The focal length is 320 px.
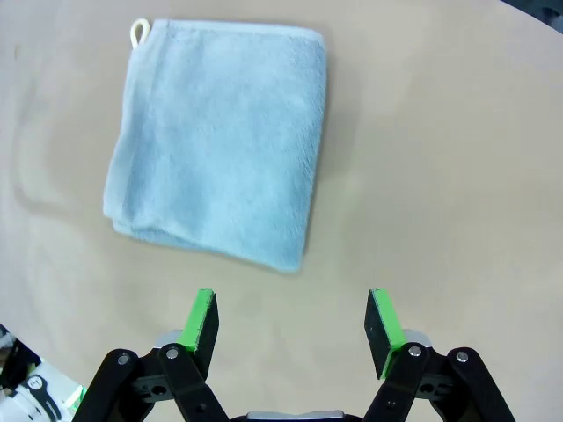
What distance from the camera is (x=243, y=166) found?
0.249 meters

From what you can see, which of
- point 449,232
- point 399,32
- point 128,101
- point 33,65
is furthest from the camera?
point 33,65

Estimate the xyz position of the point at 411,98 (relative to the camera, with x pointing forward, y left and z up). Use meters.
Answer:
(0.213, -0.095, 0.088)

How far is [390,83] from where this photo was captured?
0.213 meters

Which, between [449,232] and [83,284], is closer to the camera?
[449,232]

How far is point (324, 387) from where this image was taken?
0.289 m

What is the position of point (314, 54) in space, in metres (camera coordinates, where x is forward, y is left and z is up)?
(0.213, -0.023, 0.120)

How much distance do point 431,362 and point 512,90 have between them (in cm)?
22.3

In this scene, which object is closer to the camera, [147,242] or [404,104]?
[404,104]

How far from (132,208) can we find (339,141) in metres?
0.195

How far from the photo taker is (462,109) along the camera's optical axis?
0.206 metres

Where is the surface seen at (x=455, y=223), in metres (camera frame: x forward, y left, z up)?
(0.227, -0.136, -0.005)

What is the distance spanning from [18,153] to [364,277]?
43.8 cm

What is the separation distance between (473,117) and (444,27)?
0.243 feet

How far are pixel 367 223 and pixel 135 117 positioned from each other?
0.721ft

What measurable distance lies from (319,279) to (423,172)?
12.0 cm

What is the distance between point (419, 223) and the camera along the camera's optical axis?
233 mm

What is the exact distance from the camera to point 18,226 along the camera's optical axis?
1.106 feet

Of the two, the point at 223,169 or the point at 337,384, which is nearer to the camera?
the point at 223,169

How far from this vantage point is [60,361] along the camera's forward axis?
1.288ft

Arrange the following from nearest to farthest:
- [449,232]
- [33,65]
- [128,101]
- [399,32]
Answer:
[399,32] < [449,232] < [128,101] < [33,65]

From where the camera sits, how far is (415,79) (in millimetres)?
209

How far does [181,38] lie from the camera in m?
0.233
